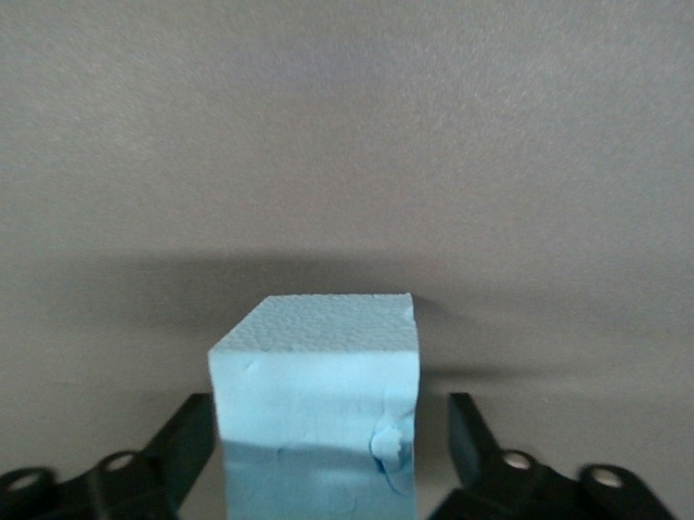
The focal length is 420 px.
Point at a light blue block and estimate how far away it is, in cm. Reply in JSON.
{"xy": [317, 371], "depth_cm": 10.8}
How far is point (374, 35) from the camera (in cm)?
15.3
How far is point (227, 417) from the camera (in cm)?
11.2
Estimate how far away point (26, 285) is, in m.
0.183
